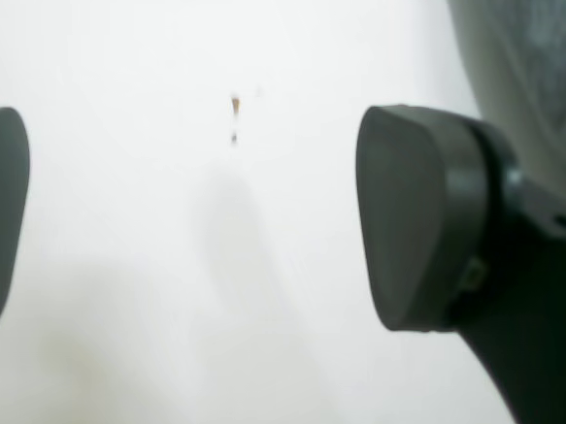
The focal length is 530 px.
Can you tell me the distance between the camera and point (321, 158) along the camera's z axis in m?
0.194

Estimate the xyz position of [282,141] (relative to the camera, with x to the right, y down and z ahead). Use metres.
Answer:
(-0.001, -0.027, 0.198)

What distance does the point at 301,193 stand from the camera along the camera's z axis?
0.623 feet

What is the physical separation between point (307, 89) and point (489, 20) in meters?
0.072

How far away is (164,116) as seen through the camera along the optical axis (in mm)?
208

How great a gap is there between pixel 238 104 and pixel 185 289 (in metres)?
0.075

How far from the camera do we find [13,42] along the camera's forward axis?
9.12 inches

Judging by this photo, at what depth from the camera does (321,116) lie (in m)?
0.199

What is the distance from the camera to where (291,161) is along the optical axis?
195mm

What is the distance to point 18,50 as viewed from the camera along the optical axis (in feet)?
0.751

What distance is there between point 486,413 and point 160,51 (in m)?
0.175

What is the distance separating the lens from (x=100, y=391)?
6.88 inches

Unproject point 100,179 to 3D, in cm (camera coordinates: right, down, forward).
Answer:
(-7.3, -1.3, 20.3)

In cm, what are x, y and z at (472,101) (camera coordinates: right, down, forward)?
(6.5, -3.9, 19.4)

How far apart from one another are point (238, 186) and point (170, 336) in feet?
0.190

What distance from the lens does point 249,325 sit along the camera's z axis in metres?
0.177

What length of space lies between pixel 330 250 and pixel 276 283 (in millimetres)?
21

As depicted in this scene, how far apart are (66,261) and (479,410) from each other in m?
0.145
